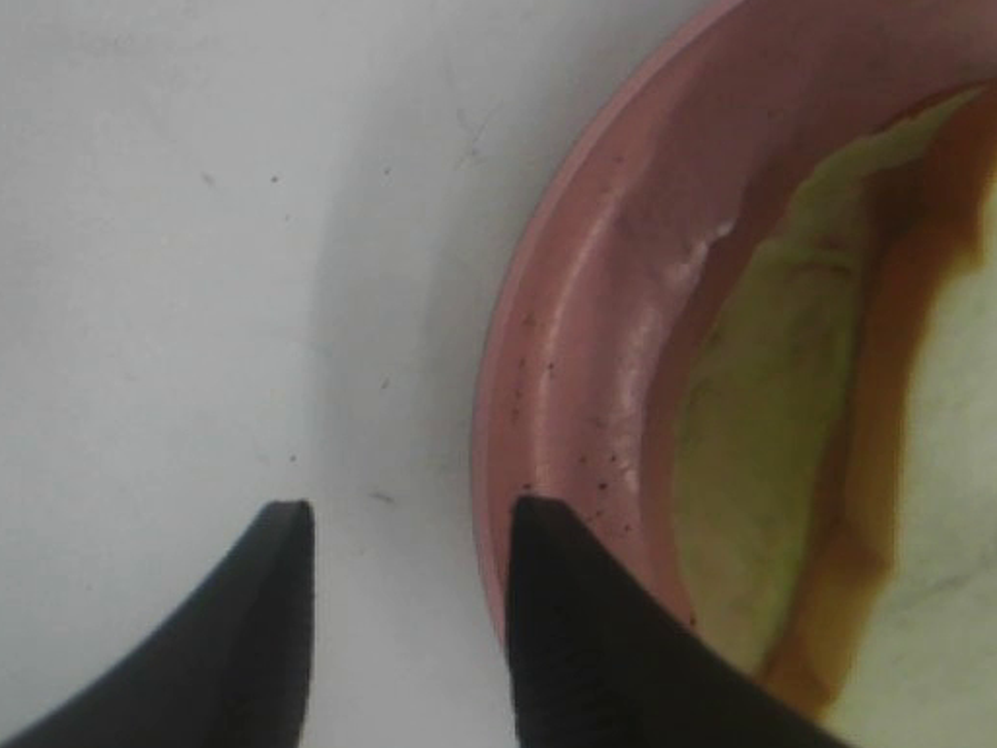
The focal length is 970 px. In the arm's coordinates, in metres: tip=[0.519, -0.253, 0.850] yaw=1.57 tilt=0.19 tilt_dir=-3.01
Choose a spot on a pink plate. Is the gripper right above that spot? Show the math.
Pink plate: pixel (900, 8)
Where the gripper would land: (412, 374)
Offset right in the picture: about 0.096 m
Offset up in the picture: about 0.079 m
Picture right, in the arm's axes = (cos(yaw), sin(yaw)) = (cos(1.57), sin(1.57)) = (0.001, 1.000)
Picture up, in the arm's axes = (-sin(yaw), cos(yaw)) = (-1.000, 0.001)
Move = offset right * picture right + offset up * picture up = 0.096 * (0.001, 1.000) + 0.079 * (-1.000, 0.001) = (-0.079, 0.096) m
Target = tip + move = (0.519, -0.253) + (-0.079, 0.096) = (0.440, -0.157) m
Length of the move = sqrt((-0.079)^2 + 0.096^2) = 0.124 m
Lined up (within 0.02 m)? 0.124 >= 0.02, so no
